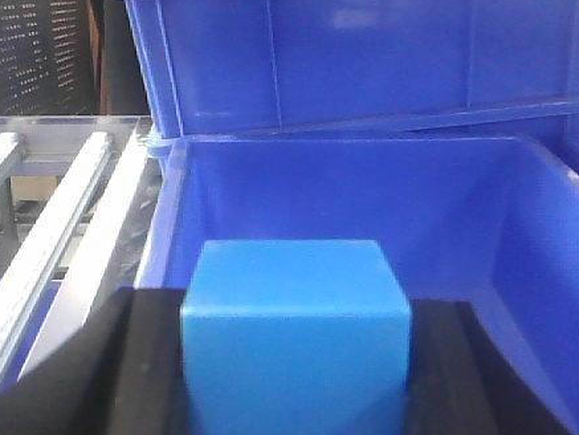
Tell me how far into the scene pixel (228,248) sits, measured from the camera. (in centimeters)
12.5 centimeters
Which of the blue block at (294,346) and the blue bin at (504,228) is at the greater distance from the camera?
the blue bin
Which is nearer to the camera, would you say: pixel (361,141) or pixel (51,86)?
pixel (361,141)
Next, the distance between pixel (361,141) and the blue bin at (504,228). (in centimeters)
16.9 centimeters
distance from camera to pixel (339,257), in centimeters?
11.8 centimeters
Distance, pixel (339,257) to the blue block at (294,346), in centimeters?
2.3 centimeters
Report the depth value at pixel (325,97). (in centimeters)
61.5 centimeters
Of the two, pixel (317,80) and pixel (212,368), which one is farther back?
pixel (317,80)
